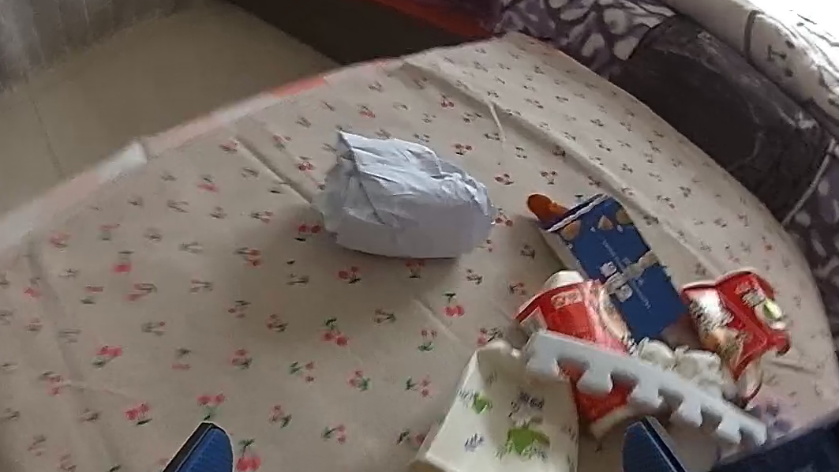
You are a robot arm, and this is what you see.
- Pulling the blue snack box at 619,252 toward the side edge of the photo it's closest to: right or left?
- right
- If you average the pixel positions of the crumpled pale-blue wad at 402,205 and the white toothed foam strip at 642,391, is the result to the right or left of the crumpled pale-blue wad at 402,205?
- right
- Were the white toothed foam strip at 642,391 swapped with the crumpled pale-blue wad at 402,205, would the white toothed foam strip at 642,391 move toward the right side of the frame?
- no
